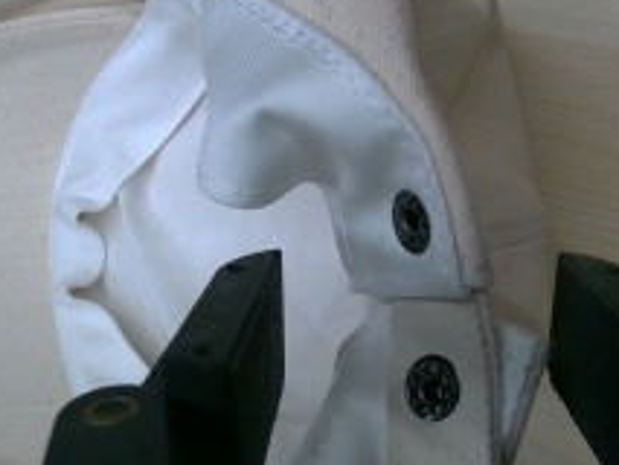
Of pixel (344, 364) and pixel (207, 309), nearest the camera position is pixel (207, 309).
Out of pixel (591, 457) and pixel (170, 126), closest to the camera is pixel (591, 457).
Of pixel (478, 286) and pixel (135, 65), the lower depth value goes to pixel (478, 286).
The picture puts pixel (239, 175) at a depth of 4.0 in.
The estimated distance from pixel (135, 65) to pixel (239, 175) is 5.3 in.
